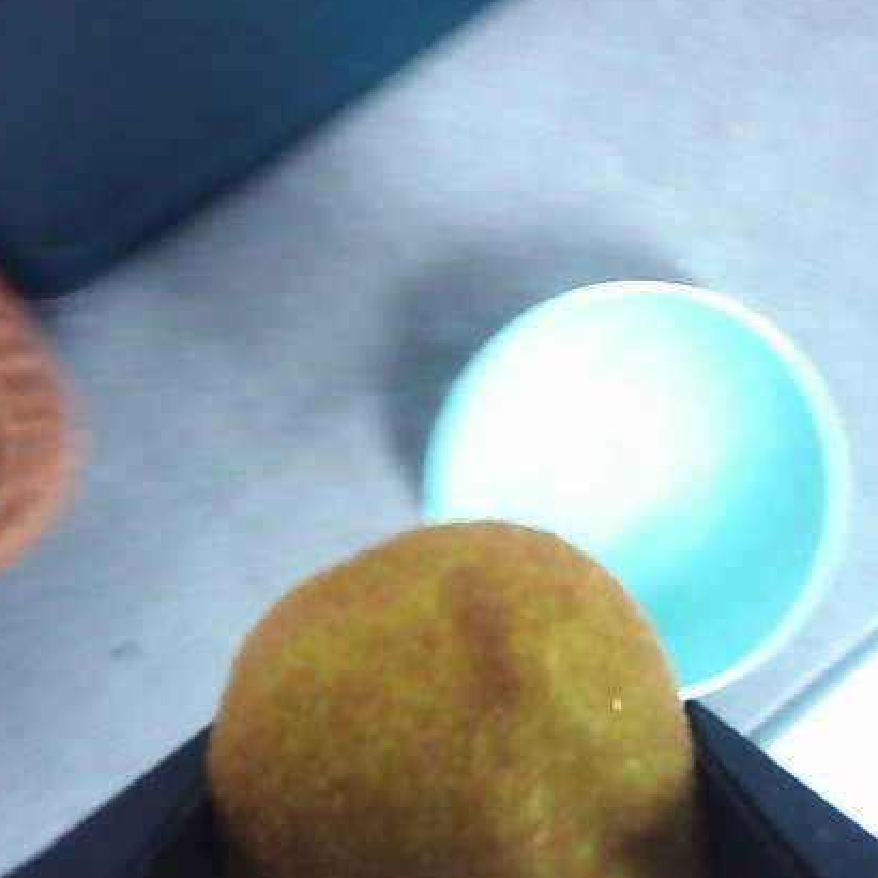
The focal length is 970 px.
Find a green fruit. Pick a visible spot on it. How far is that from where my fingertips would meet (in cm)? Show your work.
Where the fingertips would meet: pixel (475, 733), depth ≈ 12.3 cm
Green fruit: pixel (455, 778), depth ≈ 8.8 cm
Forward = object depth - fingertip depth = 8.8 - 12.3 = -3.5 cm
Right of the fingertips ≈ -0.2 cm
Down from the fingertips ≈ -0.4 cm
Distance = √(forward² + right² + down²) = √((-3.5)² + (-0.2)² + (-0.4)²) = 3.5 cm
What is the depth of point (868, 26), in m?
0.341
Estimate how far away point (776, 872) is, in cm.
8.7
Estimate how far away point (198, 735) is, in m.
0.112
